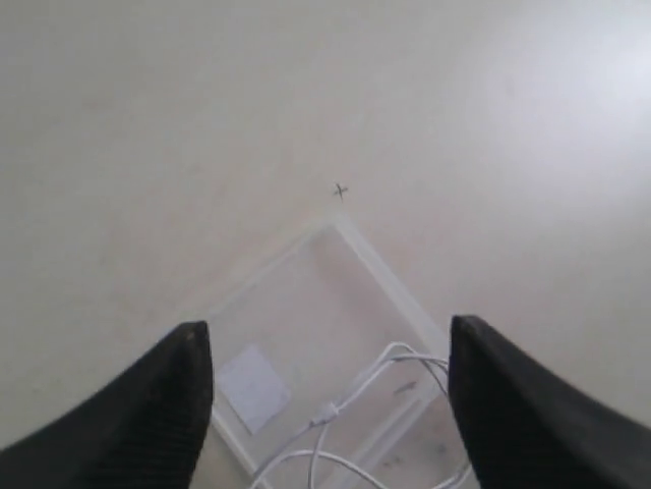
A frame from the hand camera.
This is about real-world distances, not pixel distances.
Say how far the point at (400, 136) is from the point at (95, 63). 172 millimetres.
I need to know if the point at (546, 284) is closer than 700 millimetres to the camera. Yes.
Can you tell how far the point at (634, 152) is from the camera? 346 millimetres.
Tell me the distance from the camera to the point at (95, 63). 264 millimetres.
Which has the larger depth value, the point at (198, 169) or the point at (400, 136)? The point at (400, 136).
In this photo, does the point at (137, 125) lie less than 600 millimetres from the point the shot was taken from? Yes.
